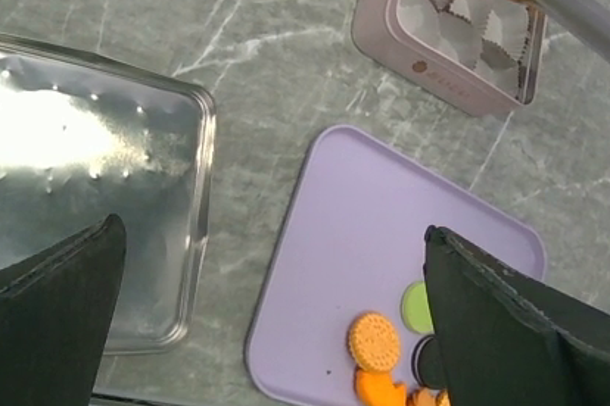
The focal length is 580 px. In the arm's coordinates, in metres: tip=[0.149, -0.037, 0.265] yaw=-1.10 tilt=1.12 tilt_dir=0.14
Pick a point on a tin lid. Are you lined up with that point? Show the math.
Tin lid: pixel (27, 140)
Spot straight below the gripper: (62, 238)
Gap right in the image ≈ -0.025 m
Gap up in the image ≈ 0.060 m
Image right, in the arm's axes = (cos(yaw), sin(yaw)) = (cos(-1.10), sin(-1.10)) = (0.454, -0.891)
Image up, in the arm's axes = (-sin(yaw), cos(yaw)) = (0.891, 0.454)
Move = gap right * image right + gap up * image up = -0.025 * (0.454, -0.891) + 0.060 * (0.891, 0.454) = (0.042, 0.050) m
Goal = tip + move = (0.149, -0.037) + (0.042, 0.050) = (0.191, 0.013) m
Distance to move = sqrt(0.042^2 + 0.050^2) = 0.065 m
Lined up (within 0.02 m)? 0.065 >= 0.02, so no
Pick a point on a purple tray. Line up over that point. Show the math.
Purple tray: pixel (351, 247)
Spot straight below the gripper: (62, 238)
Gap right in the image ≈ 0.226 m
Gap up in the image ≈ -0.004 m
Image right, in the arm's axes = (cos(yaw), sin(yaw)) = (cos(-1.10), sin(-1.10)) = (0.454, -0.891)
Image up, in the arm's axes = (-sin(yaw), cos(yaw)) = (0.891, 0.454)
Move = gap right * image right + gap up * image up = 0.226 * (0.454, -0.891) + (-0.004) * (0.891, 0.454) = (0.099, -0.203) m
Goal = tip + move = (0.149, -0.037) + (0.099, -0.203) = (0.248, -0.240) m
Distance to move = sqrt(0.099^2 + (-0.203)^2) = 0.226 m
Lined up before the move (within 0.02 m)? 0.226 >= 0.02, so no
